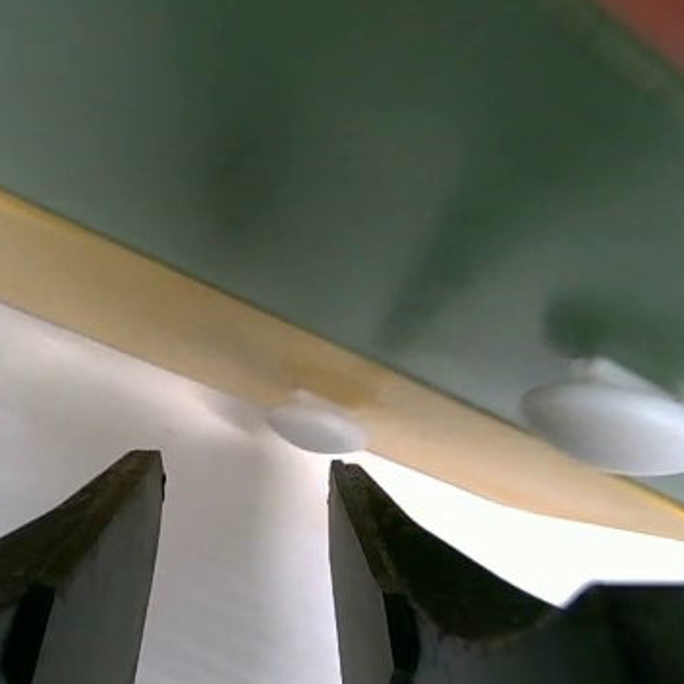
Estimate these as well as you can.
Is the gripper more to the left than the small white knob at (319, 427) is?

yes

